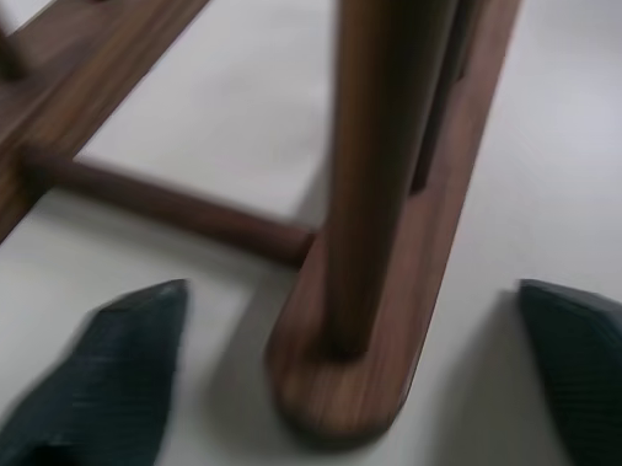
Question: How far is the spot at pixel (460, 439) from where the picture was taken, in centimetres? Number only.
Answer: 8.8

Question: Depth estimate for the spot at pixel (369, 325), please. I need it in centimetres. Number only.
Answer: 7.7

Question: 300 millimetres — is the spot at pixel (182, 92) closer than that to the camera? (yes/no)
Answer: yes

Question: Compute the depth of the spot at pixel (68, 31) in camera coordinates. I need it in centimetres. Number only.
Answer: 13.4

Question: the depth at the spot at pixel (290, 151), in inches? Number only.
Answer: 5.1

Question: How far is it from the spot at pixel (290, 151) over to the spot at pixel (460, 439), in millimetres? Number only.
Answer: 80

